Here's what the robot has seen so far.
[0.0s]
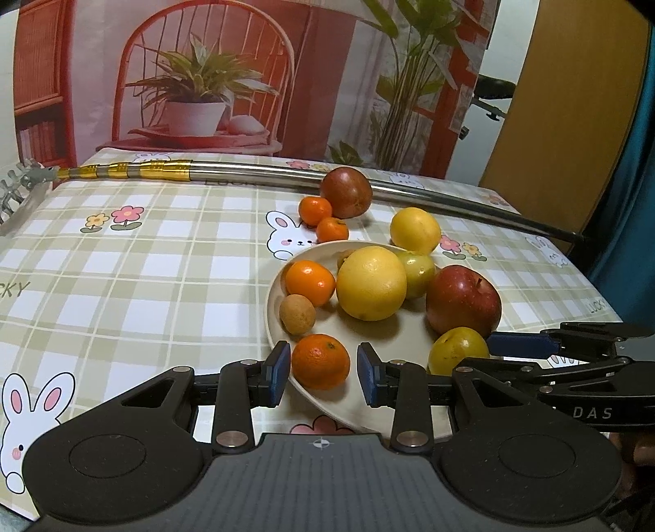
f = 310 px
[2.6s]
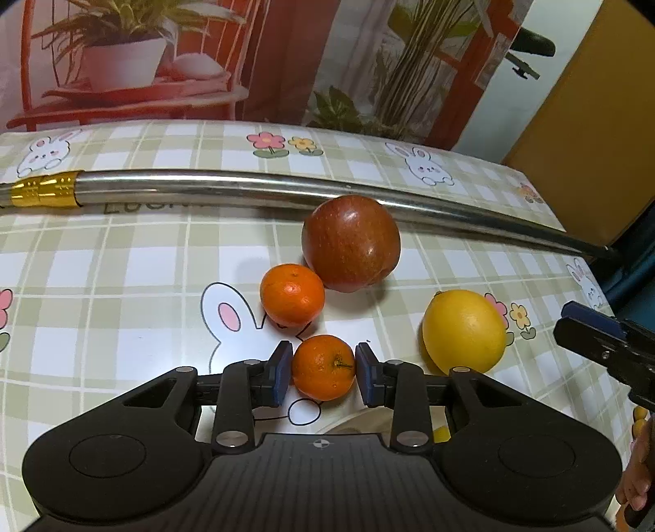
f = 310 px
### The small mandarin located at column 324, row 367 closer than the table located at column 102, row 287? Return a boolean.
True

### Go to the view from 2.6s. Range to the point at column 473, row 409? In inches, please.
The distance between the camera and the point at column 473, row 409 comes out to 2.7 inches.

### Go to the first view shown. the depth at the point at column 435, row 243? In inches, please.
Seen from the camera, the point at column 435, row 243 lies at a depth of 12.5 inches.

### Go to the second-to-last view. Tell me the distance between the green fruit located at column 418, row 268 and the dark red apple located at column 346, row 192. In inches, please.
The green fruit located at column 418, row 268 and the dark red apple located at column 346, row 192 sit about 5.4 inches from each other.

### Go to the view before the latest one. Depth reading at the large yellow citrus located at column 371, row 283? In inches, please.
The large yellow citrus located at column 371, row 283 appears at a camera distance of 8.5 inches.

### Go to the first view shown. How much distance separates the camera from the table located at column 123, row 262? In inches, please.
The image puts the table located at column 123, row 262 at a depth of 9.6 inches.

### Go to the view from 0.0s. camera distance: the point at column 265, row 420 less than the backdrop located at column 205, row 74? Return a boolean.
True

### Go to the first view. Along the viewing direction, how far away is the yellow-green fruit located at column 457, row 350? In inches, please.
The image puts the yellow-green fruit located at column 457, row 350 at a depth of 7.3 inches.

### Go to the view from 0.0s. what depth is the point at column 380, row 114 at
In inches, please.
The point at column 380, row 114 sits 26.8 inches from the camera.

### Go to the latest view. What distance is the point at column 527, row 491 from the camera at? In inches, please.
Relative to the camera, the point at column 527, row 491 sits at a depth of 1.4 inches.

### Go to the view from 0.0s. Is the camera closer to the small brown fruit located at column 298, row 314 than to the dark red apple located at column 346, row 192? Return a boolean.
True

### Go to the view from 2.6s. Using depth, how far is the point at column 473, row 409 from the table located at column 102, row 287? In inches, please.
The point at column 473, row 409 and the table located at column 102, row 287 are 8.1 inches apart.

